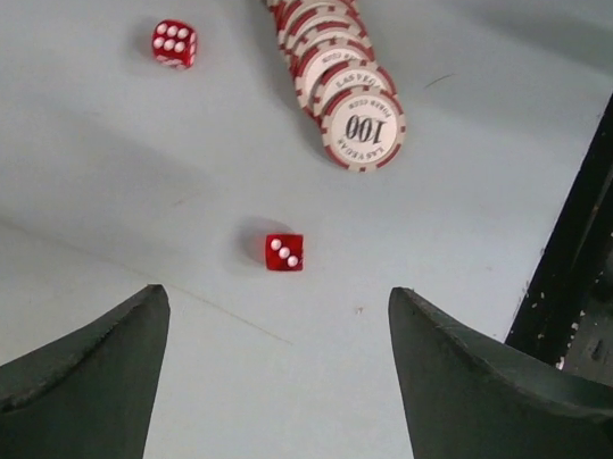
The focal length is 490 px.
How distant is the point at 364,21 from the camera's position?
9.37 inches

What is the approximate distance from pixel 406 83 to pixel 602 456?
0.209 meters

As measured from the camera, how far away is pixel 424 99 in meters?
0.238

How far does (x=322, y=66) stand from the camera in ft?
0.714

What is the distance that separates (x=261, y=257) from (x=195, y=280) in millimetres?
34

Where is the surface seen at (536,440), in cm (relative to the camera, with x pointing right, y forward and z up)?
(3.0, 6.5, -2.8)

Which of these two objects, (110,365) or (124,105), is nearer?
(110,365)

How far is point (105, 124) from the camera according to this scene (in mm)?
238

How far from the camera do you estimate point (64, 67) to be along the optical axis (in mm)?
238

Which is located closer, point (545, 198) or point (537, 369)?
point (537, 369)

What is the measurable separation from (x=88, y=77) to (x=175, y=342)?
0.455 feet

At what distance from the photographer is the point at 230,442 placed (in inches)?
9.34

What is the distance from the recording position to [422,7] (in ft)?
0.781

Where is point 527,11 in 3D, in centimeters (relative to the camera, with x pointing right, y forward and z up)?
(10.4, 23.8, 10.3)

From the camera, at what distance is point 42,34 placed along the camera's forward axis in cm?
23.8

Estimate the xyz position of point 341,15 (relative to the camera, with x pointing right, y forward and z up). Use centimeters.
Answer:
(1.5, 21.5, 9.3)

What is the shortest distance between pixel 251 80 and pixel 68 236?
12.0 cm

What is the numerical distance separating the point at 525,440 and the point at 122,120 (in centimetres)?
22.5

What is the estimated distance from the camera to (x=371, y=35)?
23.8 centimetres

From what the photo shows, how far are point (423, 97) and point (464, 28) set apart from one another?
38 mm

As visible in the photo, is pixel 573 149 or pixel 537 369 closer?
pixel 537 369
